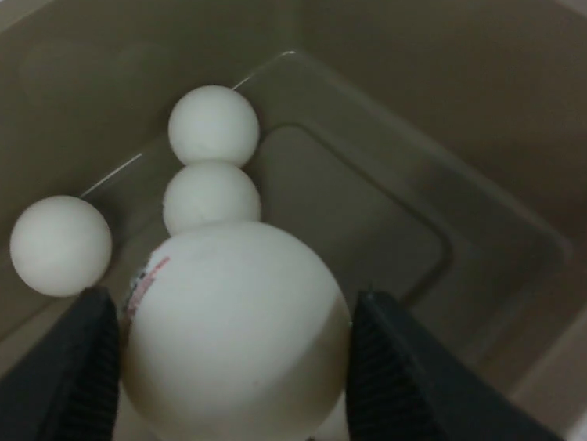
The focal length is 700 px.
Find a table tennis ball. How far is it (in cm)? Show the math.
Position in the image: (235, 353)
Edges: (128, 331), (348, 331)
Size in pixels = 348 - 128 = 220 px
True size ≈ 3.6 cm
Distance = focal length × true size / size in pixels = 700 × 3.6 / 220 = 11.5 cm
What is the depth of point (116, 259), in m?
0.303
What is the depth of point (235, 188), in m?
0.275
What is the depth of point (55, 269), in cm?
27.2
